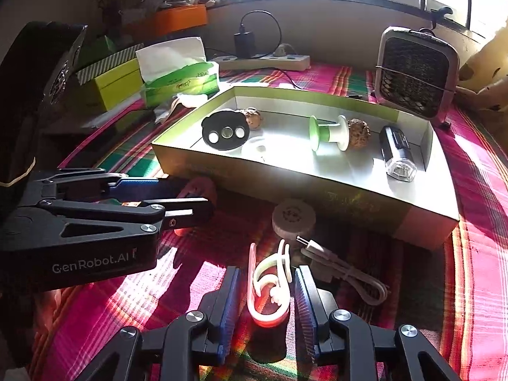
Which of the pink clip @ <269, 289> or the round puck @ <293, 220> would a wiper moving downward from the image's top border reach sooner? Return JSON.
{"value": "the round puck"}
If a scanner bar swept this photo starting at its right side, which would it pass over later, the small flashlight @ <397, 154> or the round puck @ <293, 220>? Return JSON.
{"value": "the round puck"}
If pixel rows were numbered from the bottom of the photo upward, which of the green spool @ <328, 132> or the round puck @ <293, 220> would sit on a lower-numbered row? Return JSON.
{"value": "the round puck"}
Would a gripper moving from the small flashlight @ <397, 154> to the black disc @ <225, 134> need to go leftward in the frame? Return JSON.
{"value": "yes"}
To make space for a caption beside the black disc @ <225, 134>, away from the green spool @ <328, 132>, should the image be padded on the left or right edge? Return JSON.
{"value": "left"}
